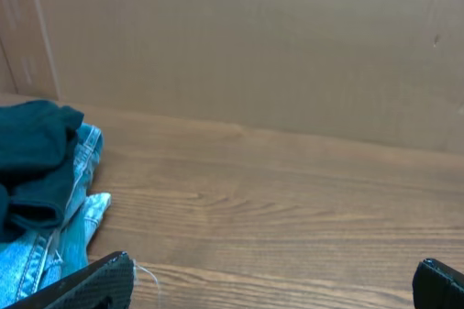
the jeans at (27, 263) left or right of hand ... left
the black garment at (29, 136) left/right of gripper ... left
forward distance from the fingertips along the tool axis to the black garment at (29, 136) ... 19 centimetres
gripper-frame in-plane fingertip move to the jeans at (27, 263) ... left by 17 centimetres, then down by 8 centimetres
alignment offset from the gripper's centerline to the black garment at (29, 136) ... left by 23 centimetres, then down by 3 centimetres
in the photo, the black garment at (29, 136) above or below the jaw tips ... above
